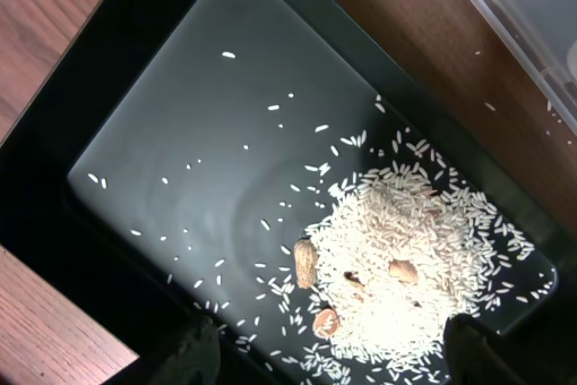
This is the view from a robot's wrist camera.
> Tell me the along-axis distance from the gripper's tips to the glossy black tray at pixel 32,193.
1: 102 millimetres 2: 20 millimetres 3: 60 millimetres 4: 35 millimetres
1
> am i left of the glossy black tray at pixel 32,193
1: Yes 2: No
2
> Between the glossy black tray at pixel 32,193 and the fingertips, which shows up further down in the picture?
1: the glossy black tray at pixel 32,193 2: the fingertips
2
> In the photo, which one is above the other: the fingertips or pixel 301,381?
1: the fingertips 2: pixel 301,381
1
